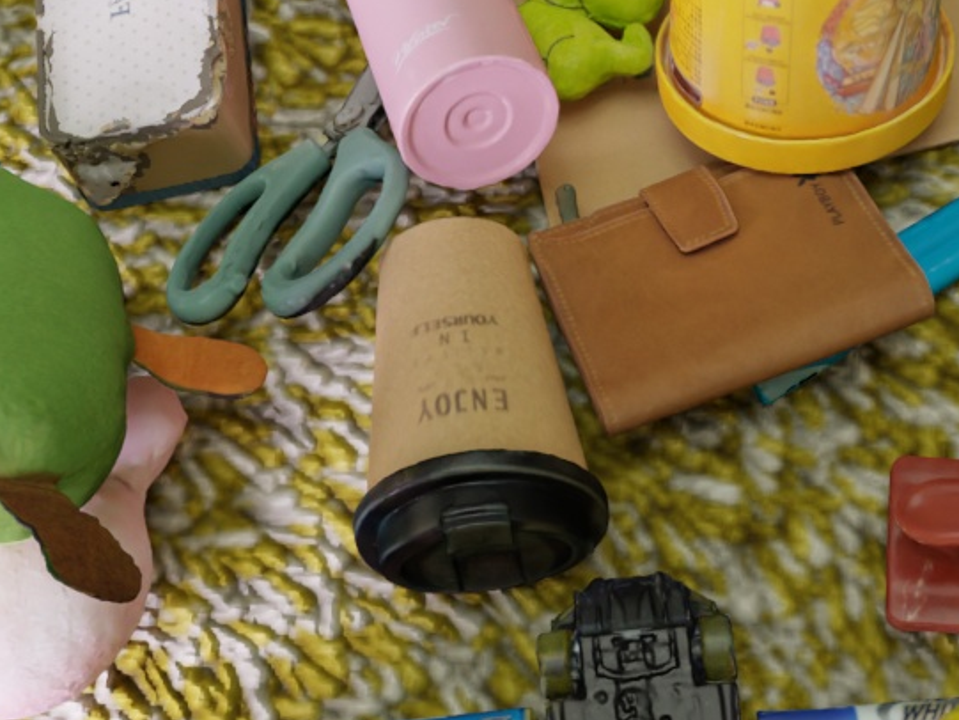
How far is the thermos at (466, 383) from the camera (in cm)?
61.1
